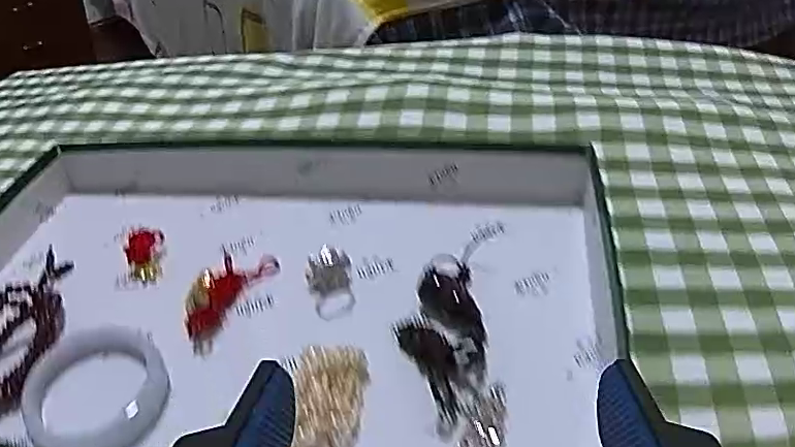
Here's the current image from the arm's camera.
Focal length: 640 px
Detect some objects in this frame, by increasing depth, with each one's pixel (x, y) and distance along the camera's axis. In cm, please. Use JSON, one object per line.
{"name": "red pendant", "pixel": [210, 298], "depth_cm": 26.6}
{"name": "silver ring", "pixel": [328, 272], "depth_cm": 28.4}
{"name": "red pendant", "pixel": [142, 248], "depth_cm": 29.5}

